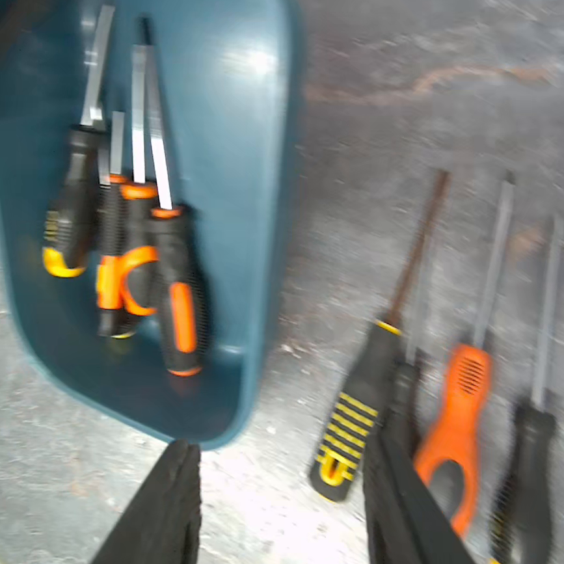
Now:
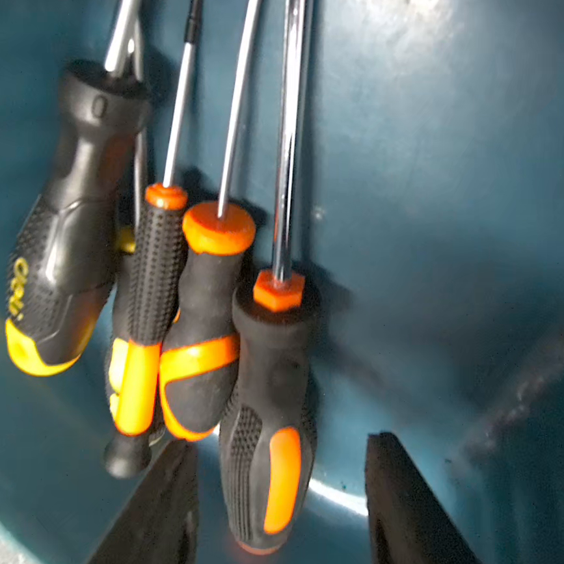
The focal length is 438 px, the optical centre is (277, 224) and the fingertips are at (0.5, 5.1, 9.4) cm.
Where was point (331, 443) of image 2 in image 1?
[219, 312]
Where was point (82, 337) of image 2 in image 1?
[83, 255]
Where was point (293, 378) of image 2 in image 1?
[178, 251]
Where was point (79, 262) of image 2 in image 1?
[78, 209]
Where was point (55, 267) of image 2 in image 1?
[68, 212]
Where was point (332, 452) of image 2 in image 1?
[220, 318]
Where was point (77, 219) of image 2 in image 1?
[77, 189]
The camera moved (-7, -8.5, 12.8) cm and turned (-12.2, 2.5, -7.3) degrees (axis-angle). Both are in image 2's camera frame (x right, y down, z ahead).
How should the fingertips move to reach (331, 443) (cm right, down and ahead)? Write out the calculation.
In image 1: (219, 312)
Lens distortion: small
Without the rotation = (219, 312) rotated by (12.2, -2.5, 7.3) degrees = (196, 209)
Disparity in y = 209 - 443 = -234 px
Pixels from centre = 209 - 224 = -15 px
Depth = (focal length * move down - pixels from centre * move ahead) / disparity = (438 * (-8.5) - (-15) * 12.8) / (-234) = (-3723 - (-192)) / (-234) = -3531 / (-234) = 15.1 cm
Right of the camera: about 1.9 cm
Down from the camera: about 7.1 cm
Offset = (right, down, depth) - fingertips = (1.9, 7.1, 15.1) - (0.5, 5.1, 9.4) = (1.4, 2.0, 5.7) cm
Is that point where the fingertips would close? no
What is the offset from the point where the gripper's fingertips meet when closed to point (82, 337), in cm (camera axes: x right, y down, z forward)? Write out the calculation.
In image 1: (83, 255)
Lens distortion: small
Without the rotation = (83, 255) rotated by (12.2, -2.5, 7.3) degrees = (60, 134)
Disparity in y = 134 - 337 = -203 px
Pixels from centre = 134 - 224 = -90 px
Depth = (focal length * move down - pixels from centre * move ahead) / disparity = (438 * (-8.5) - (-90) * 12.8) / (-203) = (-3723 - (-1152)) / (-203) = -2571 / (-203) = 12.7 cm
Right of the camera: about -5.7 cm
Down from the camera: about 3.1 cm
Offset = (right, down, depth) - fingertips = (-5.7, 3.1, 12.7) - (0.5, 5.1, 9.4) = (-6.2, -2.0, 3.3) cm
Is that point where the fingertips would close? no
